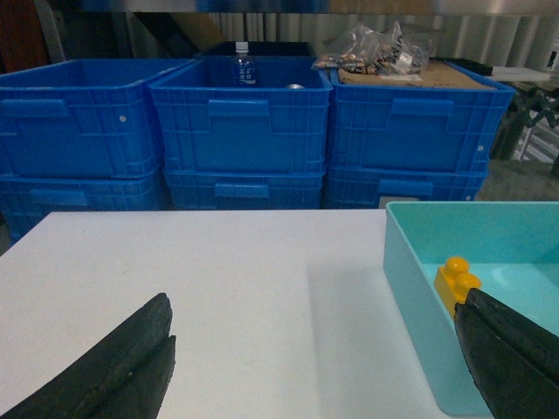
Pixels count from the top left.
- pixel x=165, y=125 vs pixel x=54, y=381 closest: pixel x=54, y=381
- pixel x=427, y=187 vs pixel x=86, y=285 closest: pixel x=86, y=285
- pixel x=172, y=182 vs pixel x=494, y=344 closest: pixel x=494, y=344
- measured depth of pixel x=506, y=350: 79 mm
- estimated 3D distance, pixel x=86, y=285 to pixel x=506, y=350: 507 mm
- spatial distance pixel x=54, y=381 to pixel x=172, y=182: 643 mm
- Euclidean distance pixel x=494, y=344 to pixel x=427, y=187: 650 mm
